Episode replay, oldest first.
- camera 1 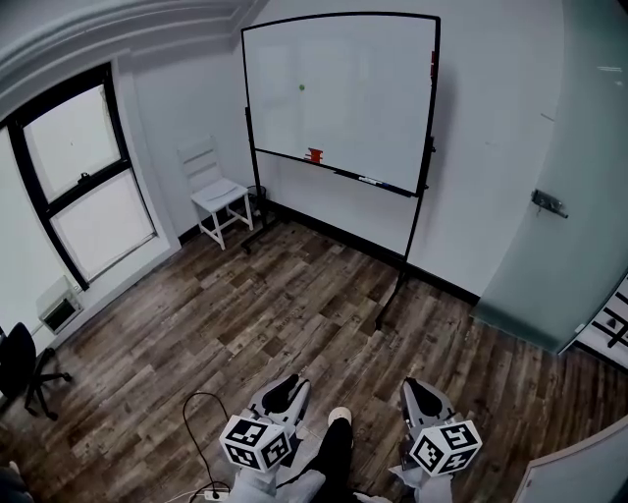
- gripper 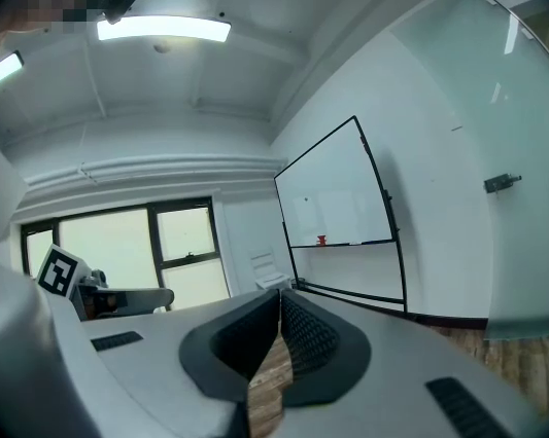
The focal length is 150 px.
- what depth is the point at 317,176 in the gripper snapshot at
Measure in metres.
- 1.34m
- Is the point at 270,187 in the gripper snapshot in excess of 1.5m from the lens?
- yep
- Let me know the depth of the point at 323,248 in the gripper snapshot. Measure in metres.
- 1.85m
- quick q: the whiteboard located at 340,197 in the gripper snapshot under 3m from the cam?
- yep
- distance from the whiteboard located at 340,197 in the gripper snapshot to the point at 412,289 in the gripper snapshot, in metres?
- 1.00m
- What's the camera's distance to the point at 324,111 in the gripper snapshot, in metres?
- 1.48m
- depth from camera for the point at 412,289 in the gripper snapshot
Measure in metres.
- 0.97m
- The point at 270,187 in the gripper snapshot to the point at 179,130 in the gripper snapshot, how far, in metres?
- 1.74m
